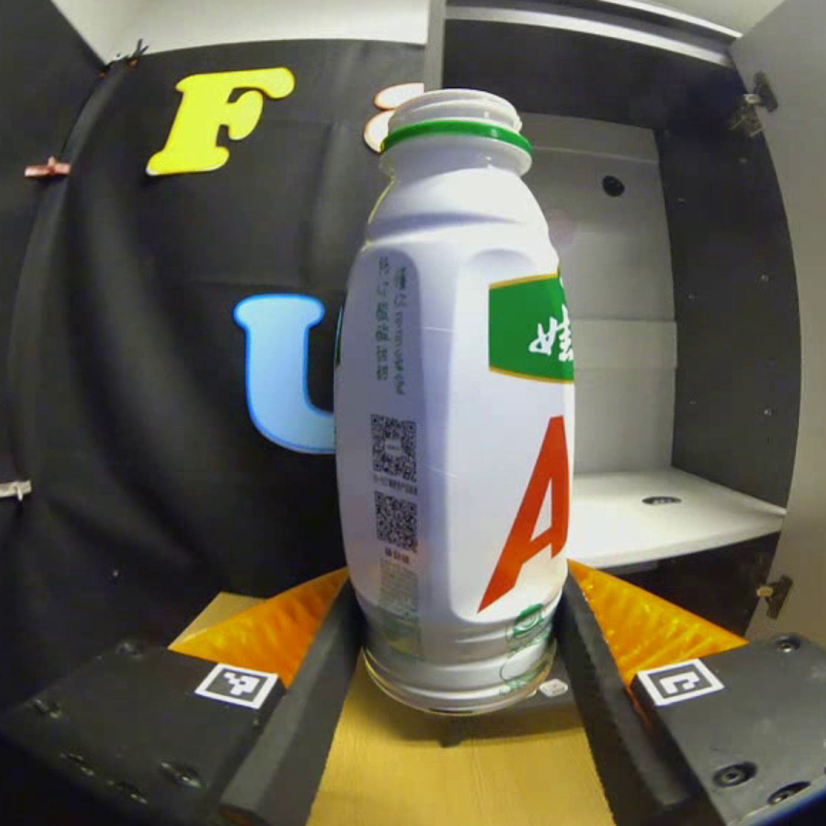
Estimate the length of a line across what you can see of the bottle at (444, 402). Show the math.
Physical size ~ 5.5 cm
Endpoints: (335, 402), (574, 402)
Size in the image = 574 - 335 = 239 px
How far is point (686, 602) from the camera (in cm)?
47.4
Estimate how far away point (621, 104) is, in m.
0.56
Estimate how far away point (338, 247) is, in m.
0.77
